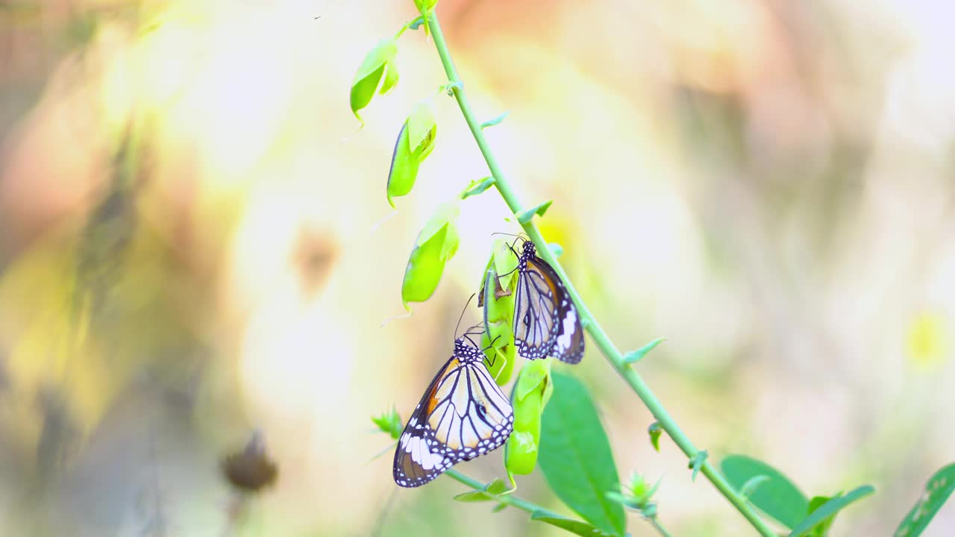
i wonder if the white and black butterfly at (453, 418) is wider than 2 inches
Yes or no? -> no
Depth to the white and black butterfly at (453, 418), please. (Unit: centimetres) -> approx. 28.5 centimetres
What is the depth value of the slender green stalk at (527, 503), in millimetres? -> approx. 296 millimetres
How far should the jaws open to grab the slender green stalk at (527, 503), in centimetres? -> approx. 0.3 centimetres
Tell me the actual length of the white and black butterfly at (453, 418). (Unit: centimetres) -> approx. 4.3 centimetres
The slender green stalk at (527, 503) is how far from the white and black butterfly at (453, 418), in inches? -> approx. 1.4 inches
